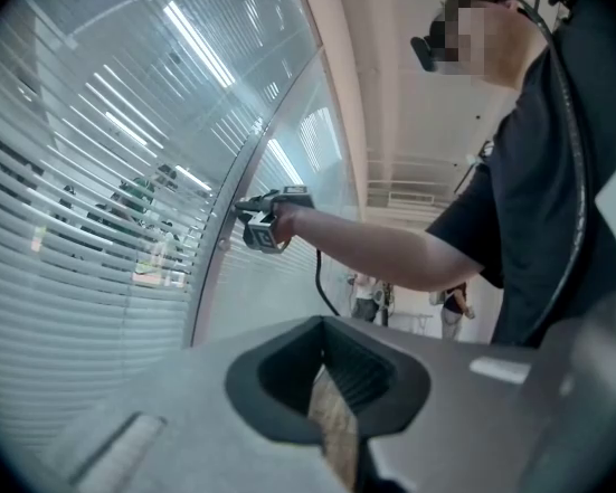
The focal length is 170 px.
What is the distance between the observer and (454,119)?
1.430 m

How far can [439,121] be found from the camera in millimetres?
1563

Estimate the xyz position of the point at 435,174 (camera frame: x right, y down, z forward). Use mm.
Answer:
(2322, -1275, 2454)

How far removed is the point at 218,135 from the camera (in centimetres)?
35.1

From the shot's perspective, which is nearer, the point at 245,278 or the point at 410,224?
the point at 245,278

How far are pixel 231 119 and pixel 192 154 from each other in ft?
0.551

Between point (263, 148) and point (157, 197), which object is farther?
point (263, 148)

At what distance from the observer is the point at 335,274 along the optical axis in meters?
1.463

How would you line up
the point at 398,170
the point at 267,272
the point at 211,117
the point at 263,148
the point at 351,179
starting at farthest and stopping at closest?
the point at 398,170, the point at 351,179, the point at 267,272, the point at 263,148, the point at 211,117

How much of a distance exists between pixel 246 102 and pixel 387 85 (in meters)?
2.151

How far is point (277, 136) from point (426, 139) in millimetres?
2604

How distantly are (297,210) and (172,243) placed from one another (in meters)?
0.274

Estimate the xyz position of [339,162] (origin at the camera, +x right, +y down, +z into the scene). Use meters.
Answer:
(0.267, -0.718, 1.326)

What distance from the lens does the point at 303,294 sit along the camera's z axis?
0.938 m

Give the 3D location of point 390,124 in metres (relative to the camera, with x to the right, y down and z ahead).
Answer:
(1.190, -1.744, 1.919)

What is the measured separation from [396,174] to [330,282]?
266.1 centimetres

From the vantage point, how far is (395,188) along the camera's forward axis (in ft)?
10.313

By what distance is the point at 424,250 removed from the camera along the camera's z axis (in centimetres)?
25.5

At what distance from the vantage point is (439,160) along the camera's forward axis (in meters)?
2.140

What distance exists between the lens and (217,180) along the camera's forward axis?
380mm

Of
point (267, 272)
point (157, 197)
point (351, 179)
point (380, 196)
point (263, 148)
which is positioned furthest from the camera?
point (380, 196)

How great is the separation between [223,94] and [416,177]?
11.135 ft

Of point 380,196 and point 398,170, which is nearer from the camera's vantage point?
point 398,170
